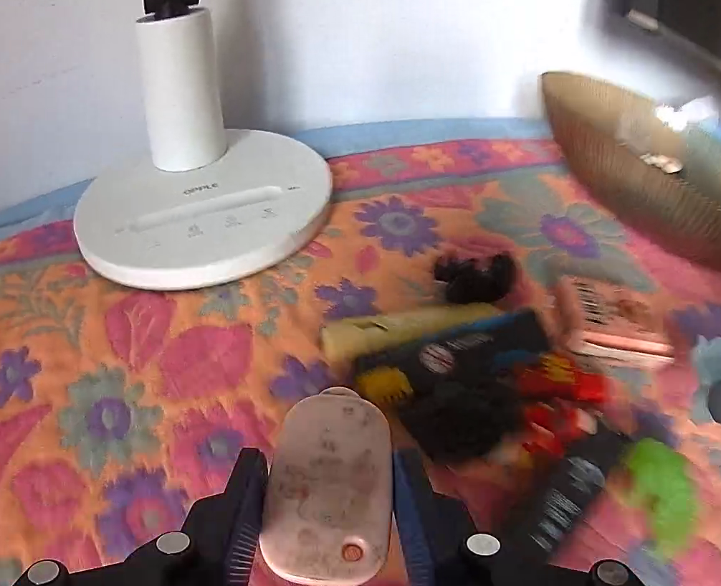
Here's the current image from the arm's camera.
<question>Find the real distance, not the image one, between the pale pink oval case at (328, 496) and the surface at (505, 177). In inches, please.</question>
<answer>10.8 in</answer>
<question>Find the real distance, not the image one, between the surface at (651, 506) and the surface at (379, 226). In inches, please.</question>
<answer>7.7 in</answer>
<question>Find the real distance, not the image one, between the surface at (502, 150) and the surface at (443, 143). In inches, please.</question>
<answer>2.0 in</answer>
